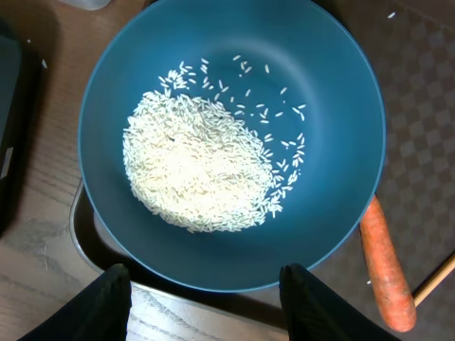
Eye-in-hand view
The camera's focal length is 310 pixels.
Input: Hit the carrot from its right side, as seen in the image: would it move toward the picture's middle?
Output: Yes.
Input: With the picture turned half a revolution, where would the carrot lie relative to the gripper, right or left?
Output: Left.
